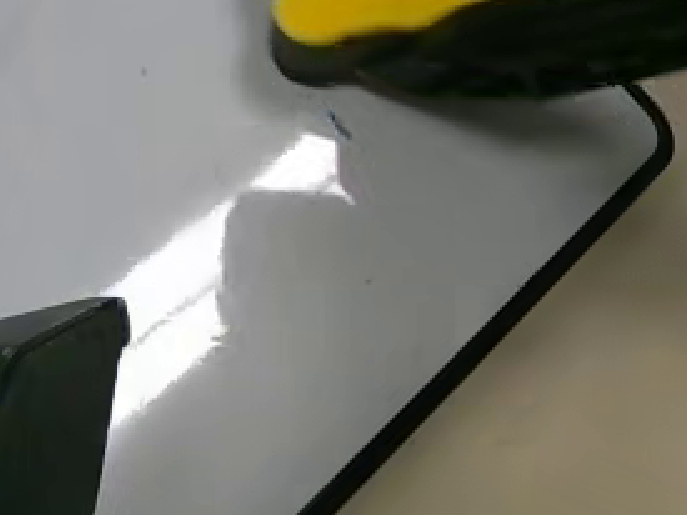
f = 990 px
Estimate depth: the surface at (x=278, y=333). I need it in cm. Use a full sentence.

The depth of the surface at (x=278, y=333) is 19.9 cm.

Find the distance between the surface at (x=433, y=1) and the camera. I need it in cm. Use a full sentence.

The picture puts the surface at (x=433, y=1) at a depth of 21.5 cm.

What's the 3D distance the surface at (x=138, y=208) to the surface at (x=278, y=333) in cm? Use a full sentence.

The surface at (x=138, y=208) and the surface at (x=278, y=333) sit about 3.7 cm from each other.

